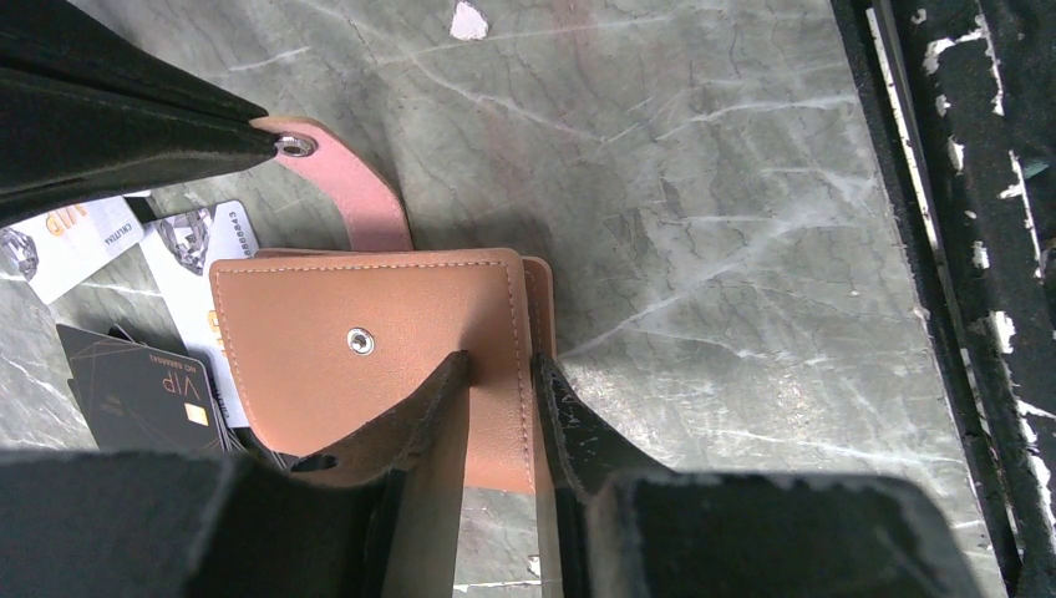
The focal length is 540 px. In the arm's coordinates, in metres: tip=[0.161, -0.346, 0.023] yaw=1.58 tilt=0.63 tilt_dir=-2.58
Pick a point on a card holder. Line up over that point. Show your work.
Card holder: pixel (343, 323)
Where the gripper would land: (504, 365)
Offset right in the picture ≈ -0.049 m
Offset up in the picture ≈ 0.007 m
Picture right, in the arm's axes = (cos(yaw), sin(yaw)) = (cos(1.58), sin(1.58)) = (-0.009, 1.000)
Picture up, in the arm's axes = (-sin(yaw), cos(yaw)) = (-1.000, -0.009)
Move = offset right * picture right + offset up * picture up = -0.049 * (-0.009, 1.000) + 0.007 * (-1.000, -0.009) = (-0.007, -0.049) m
Goal = tip + move = (0.161, -0.346) + (-0.007, -0.049) = (0.154, -0.395) m
Length of the move = sqrt((-0.007)^2 + (-0.049)^2) = 0.049 m
Lined up to begin with (within 0.02 m)? 0.049 >= 0.02, so no
